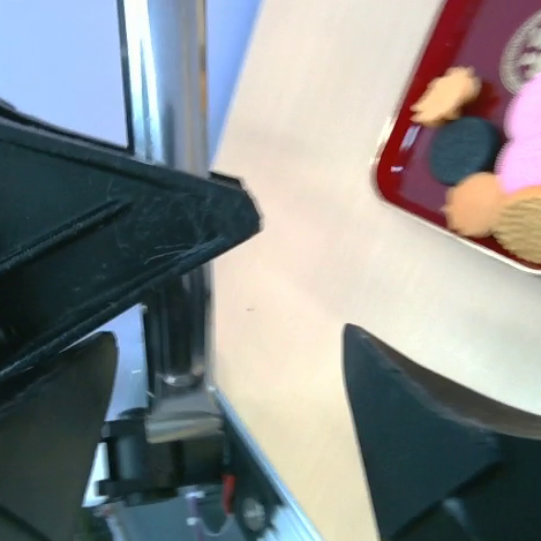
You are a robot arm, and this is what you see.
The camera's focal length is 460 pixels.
Bucketing x into two bins where bin 0 is the left half, which does the part of the red tray seen at (500, 37) fall in, column 0 or column 1?
Answer: column 1
If this photo were mirrored horizontally, on which side of the gripper would the orange flower cookie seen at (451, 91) appear, right or left?
Answer: left
If the robot turned its wrist camera as little as possible so that the orange flower cookie ended up dead centre, would it turn left or right?
Answer: right
